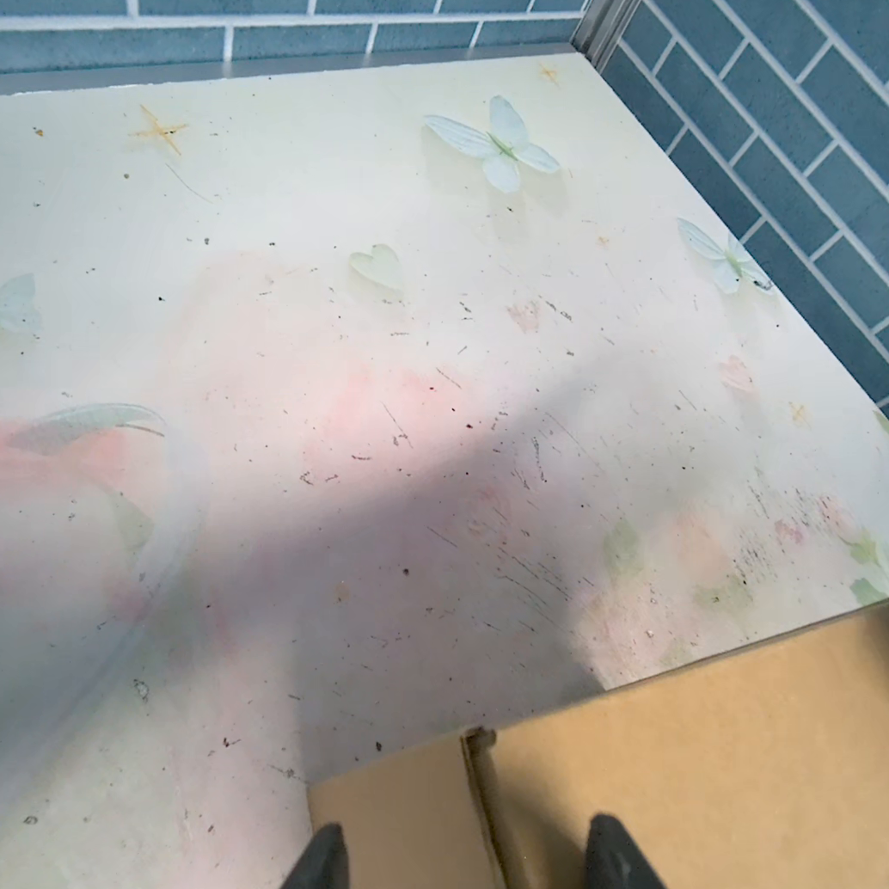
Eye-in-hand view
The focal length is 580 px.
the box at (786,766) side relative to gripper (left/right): Right.
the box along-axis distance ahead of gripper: 25 millimeters.
